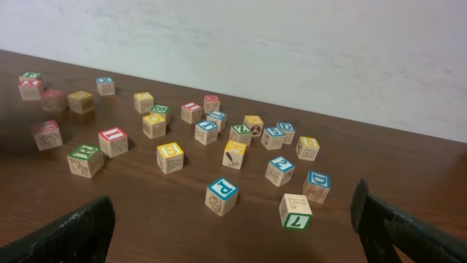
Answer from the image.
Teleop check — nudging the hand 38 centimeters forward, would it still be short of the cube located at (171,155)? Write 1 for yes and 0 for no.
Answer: 0
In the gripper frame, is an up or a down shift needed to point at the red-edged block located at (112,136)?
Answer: Down.
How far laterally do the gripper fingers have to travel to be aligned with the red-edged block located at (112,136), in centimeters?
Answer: Left by 17.7 centimeters.
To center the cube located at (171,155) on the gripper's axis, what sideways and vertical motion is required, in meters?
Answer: Left by 0.086 meters; down by 0.100 meters.
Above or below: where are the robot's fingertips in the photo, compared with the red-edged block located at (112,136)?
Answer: Below.
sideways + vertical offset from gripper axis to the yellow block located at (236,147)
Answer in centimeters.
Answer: Right by 0.6 centimeters; down by 10.9 centimeters.
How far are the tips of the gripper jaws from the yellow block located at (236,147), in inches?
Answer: Approx. 11.1 inches.
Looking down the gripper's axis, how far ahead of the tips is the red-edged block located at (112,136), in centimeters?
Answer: Approx. 24.1 centimeters.
